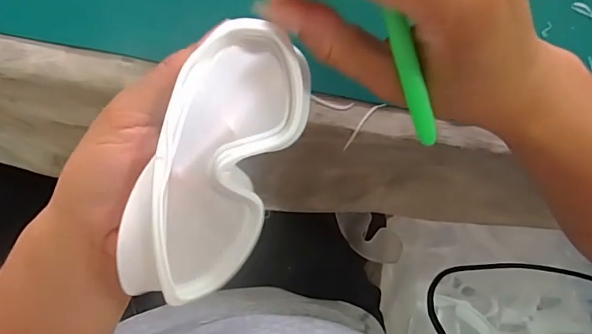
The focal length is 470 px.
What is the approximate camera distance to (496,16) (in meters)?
0.157

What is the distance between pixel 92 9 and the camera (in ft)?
0.971

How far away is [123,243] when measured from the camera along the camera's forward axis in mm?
192

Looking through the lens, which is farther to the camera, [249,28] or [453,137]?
[453,137]

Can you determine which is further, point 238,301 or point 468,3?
point 238,301

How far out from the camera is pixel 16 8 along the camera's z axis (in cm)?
28.8

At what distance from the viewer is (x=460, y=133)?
1.004ft

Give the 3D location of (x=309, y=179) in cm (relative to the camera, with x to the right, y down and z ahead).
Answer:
(1.2, 1.1, 41.0)

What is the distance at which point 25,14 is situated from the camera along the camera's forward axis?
288 mm

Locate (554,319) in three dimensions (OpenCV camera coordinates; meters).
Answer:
(0.430, 0.253, 0.786)

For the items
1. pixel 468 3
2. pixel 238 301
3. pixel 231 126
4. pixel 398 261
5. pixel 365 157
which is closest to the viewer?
pixel 468 3

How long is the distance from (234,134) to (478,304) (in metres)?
0.665

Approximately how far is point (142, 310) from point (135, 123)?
0.683 feet

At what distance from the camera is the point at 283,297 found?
0.389 m

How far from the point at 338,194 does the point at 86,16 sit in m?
0.247

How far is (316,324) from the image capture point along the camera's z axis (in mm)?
350

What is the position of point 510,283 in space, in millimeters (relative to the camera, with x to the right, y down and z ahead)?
(349, 189, 769)

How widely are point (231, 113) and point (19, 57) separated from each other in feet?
0.598

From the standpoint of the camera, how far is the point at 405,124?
30.2 cm

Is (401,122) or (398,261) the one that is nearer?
(401,122)

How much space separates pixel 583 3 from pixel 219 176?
10.99 inches

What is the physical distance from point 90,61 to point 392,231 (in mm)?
426

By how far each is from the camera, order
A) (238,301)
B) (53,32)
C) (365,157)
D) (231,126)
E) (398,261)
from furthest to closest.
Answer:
(398,261) > (365,157) > (238,301) > (53,32) > (231,126)
